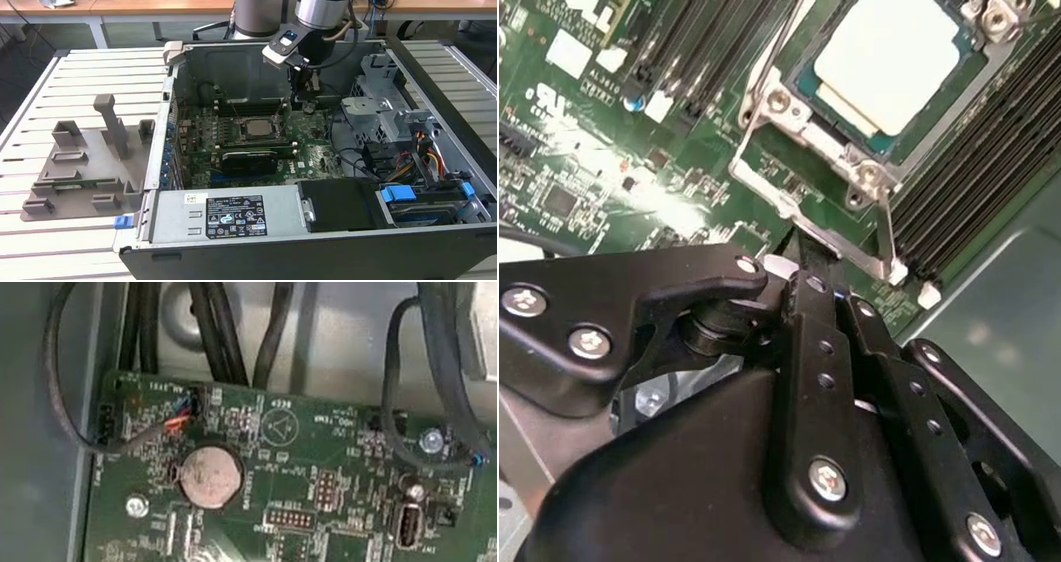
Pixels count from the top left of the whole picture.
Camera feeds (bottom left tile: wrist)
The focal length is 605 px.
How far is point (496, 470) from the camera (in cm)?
20.5
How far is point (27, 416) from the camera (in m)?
0.15
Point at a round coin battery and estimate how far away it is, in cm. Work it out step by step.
Pixel: (212, 476)
Endpoints: (188, 499), (233, 454)
Span in the image = √((233 − 188)² + (499 − 454)²) = 64 px
Actual span ≈ 2.1 cm
Distance = focal length × actual span ÷ span in the image = 605 × 2.1 ÷ 64 = 19.9 cm
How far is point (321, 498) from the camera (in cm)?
20.6
